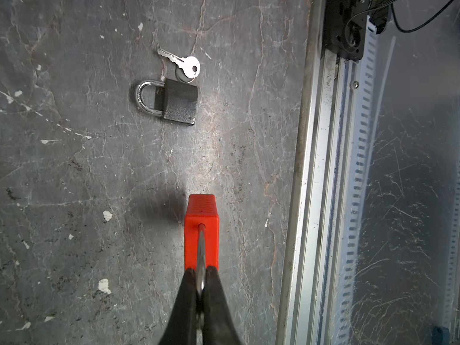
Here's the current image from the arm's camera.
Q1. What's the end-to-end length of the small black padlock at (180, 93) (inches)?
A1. 2.0 in

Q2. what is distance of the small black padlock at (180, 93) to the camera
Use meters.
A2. 0.164 m

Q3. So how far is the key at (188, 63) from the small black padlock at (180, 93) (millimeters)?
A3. 31 mm

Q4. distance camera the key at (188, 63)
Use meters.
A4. 0.176 m

